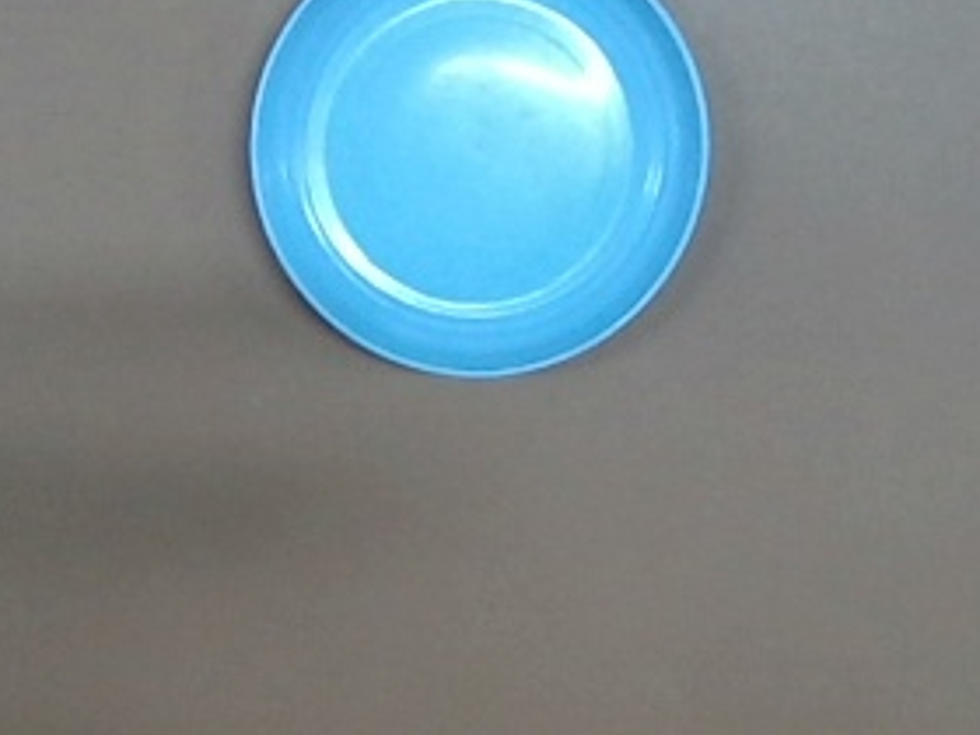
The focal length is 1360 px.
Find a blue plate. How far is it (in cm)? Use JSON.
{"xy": [481, 124], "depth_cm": 60.0}
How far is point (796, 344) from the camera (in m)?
0.62
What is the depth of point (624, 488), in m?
0.63
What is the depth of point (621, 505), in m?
0.63
